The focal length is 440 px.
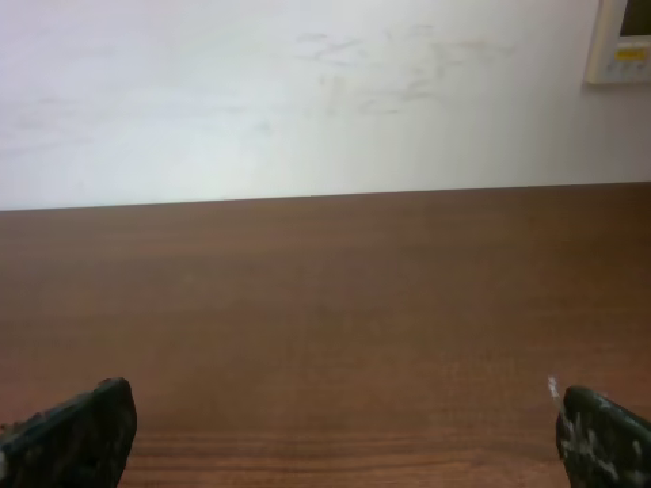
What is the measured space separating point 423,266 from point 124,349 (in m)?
0.29

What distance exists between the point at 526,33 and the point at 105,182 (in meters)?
0.59

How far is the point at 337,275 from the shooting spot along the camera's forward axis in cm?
45.0

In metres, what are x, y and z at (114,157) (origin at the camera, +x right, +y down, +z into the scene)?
(-0.283, -0.116, 0.608)

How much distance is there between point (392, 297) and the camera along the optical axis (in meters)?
0.41

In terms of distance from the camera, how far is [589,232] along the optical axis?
0.49 m

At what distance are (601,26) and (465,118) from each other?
18.8cm

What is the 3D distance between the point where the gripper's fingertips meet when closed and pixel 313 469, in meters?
0.20

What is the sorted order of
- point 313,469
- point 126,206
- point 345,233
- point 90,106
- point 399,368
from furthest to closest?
point 126,206 > point 90,106 > point 345,233 > point 399,368 > point 313,469

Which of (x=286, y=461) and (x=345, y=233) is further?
(x=345, y=233)

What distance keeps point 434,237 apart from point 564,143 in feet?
0.84

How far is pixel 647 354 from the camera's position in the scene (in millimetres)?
325

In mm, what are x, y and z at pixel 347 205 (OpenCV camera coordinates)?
(31, -52, 596)

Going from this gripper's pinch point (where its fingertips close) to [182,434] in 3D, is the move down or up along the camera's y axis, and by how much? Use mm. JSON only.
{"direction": "down", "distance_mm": 91}

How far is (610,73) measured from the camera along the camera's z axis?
1.752ft

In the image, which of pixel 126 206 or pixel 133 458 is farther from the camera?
pixel 126 206

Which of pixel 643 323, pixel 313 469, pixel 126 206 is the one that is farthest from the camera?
pixel 126 206

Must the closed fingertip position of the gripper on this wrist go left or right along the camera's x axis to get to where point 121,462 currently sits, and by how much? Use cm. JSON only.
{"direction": "left", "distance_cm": 4.7}

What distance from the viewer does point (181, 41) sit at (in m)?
0.54

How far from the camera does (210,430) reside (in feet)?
0.97

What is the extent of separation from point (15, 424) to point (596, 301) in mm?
469

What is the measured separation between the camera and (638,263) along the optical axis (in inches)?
17.03

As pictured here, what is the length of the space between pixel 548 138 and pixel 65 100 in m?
0.64

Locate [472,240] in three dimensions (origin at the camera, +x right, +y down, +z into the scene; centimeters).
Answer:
(16.9, -0.4, 49.4)

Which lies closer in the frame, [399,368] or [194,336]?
[399,368]

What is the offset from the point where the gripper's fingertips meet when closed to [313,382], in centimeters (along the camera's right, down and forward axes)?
(-1.3, 6.8, 23.0)

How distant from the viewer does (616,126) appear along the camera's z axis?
57.4 cm
